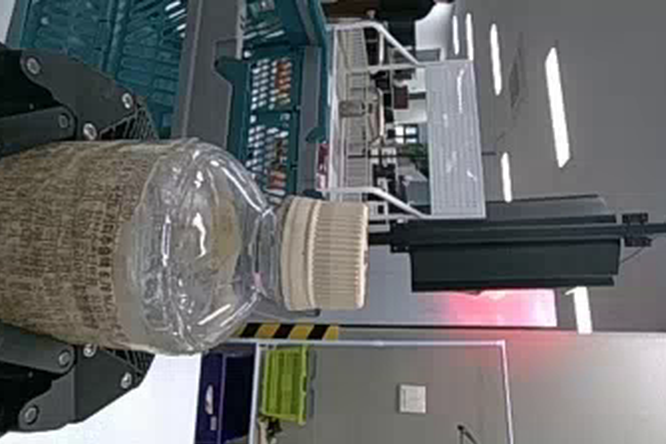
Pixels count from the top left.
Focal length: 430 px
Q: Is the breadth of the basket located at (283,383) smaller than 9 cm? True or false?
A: False
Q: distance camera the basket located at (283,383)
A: 77.1 in
